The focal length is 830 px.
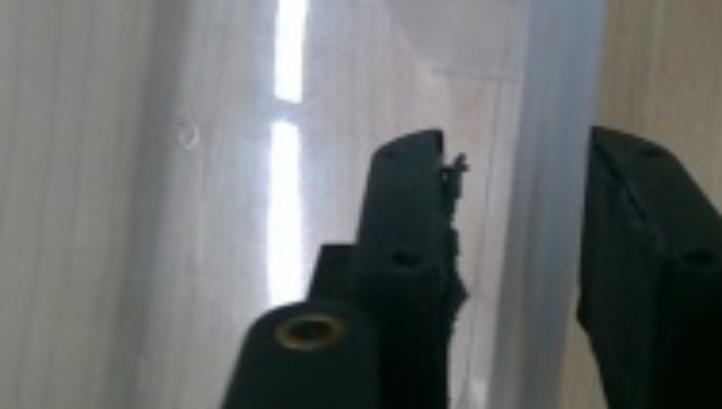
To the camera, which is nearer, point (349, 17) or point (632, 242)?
point (632, 242)

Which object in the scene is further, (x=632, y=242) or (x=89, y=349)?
(x=89, y=349)

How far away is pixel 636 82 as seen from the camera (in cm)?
17.3

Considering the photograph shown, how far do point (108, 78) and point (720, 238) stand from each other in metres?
0.15

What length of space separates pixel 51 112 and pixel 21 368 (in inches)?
2.31

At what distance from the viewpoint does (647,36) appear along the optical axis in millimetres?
173

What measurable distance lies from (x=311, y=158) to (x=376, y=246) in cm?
10.4

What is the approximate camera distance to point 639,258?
8.1cm

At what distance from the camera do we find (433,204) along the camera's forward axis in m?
0.09

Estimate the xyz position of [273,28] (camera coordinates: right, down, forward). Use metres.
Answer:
(-0.019, -0.039, 0.184)

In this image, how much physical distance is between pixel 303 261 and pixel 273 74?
0.138ft

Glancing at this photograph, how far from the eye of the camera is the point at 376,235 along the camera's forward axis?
0.279ft

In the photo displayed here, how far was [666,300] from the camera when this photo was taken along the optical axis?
2.95 inches

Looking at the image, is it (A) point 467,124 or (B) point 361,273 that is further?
(A) point 467,124

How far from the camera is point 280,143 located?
18.6cm

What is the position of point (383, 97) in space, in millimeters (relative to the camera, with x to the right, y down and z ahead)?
(5, -24, 182)

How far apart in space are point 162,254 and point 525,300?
0.12 metres

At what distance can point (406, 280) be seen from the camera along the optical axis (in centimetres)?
7.8

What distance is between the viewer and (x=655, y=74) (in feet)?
0.57

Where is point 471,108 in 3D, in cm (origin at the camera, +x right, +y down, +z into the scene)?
(2.4, -2.1, 17.9)

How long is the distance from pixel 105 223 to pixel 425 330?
0.431 ft
